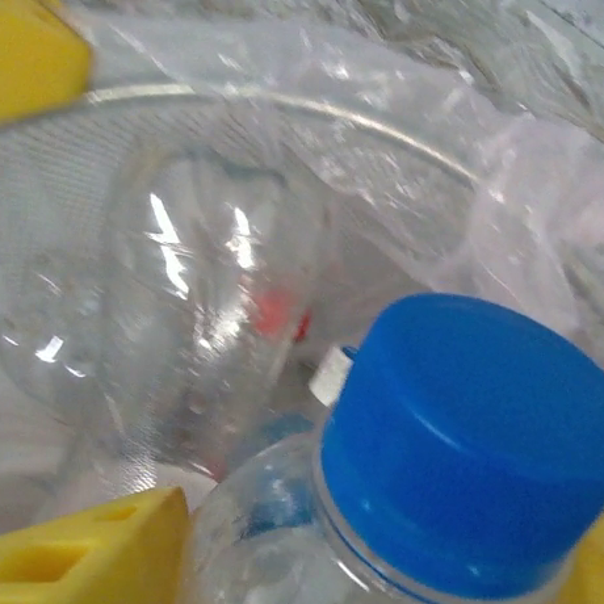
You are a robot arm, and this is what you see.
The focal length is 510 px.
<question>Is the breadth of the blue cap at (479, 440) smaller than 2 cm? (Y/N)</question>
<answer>N.</answer>
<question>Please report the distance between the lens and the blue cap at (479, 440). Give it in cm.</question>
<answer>5.5 cm.</answer>
